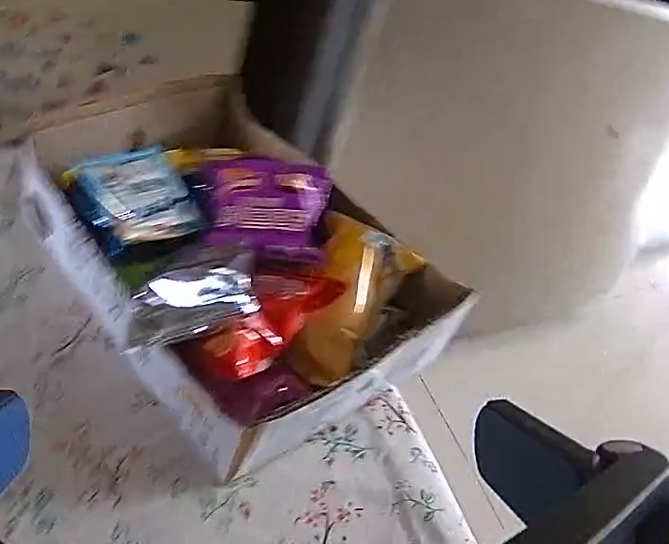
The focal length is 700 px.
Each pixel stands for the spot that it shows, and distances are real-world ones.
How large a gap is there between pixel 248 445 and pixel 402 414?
0.151 m

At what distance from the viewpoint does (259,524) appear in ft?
1.301

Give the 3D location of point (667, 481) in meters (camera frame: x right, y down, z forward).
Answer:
(0.046, 0.029, 0.085)

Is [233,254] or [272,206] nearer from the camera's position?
[233,254]

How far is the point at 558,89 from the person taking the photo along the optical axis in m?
0.673

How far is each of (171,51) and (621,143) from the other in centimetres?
54.3

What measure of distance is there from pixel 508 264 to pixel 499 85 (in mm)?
301

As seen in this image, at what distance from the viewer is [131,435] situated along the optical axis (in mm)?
411

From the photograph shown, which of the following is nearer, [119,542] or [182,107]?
[119,542]

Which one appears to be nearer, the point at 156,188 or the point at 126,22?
the point at 156,188

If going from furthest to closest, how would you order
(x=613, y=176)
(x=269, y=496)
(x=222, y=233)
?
1. (x=613, y=176)
2. (x=222, y=233)
3. (x=269, y=496)

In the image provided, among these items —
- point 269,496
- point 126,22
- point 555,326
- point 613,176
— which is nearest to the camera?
point 269,496

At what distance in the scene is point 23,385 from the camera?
0.409m

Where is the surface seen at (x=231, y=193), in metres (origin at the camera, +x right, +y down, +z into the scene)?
(-0.071, -0.054, 0.480)

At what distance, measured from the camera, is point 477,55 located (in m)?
0.595

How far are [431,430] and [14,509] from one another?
0.617 m

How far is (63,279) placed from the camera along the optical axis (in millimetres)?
484

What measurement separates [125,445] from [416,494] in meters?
0.189

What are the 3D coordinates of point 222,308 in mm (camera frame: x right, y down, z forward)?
(-61, 20, 378)

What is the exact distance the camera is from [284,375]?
0.431 metres

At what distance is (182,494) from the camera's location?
39.3cm

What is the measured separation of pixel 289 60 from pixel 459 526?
0.481 m

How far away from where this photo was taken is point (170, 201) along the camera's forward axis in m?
0.464
